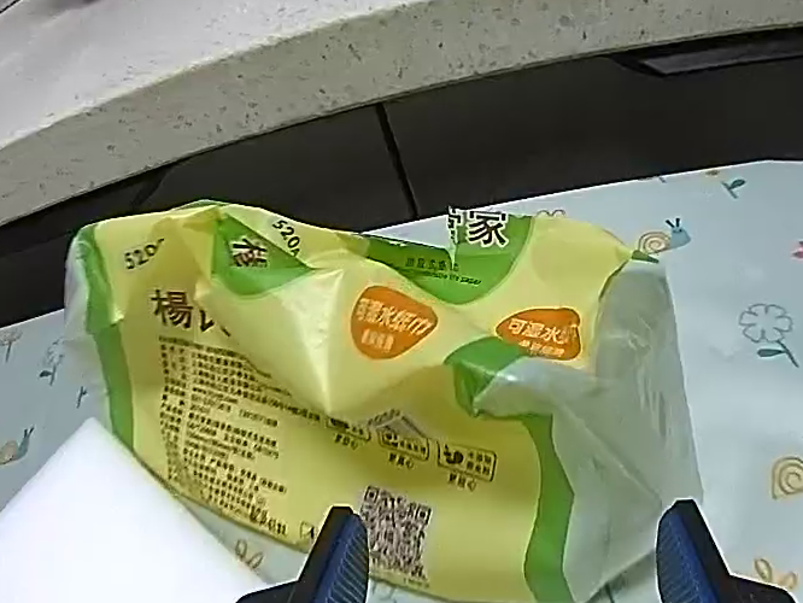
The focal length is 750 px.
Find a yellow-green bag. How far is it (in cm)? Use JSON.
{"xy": [491, 398], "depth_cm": 12.4}
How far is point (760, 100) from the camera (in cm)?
31.6
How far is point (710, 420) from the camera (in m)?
0.193
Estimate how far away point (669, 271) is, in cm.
23.3
